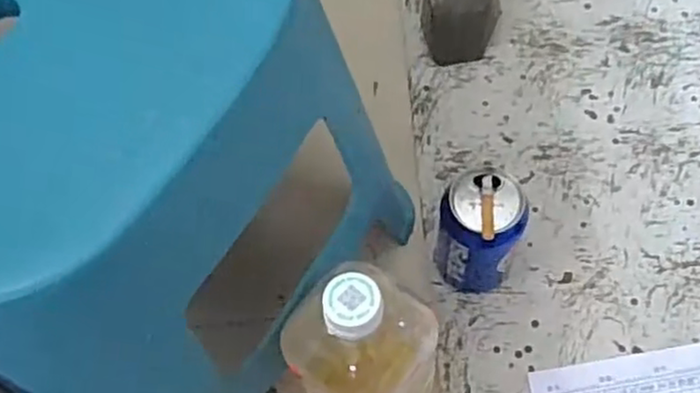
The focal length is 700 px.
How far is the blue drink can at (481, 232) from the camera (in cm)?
54.4
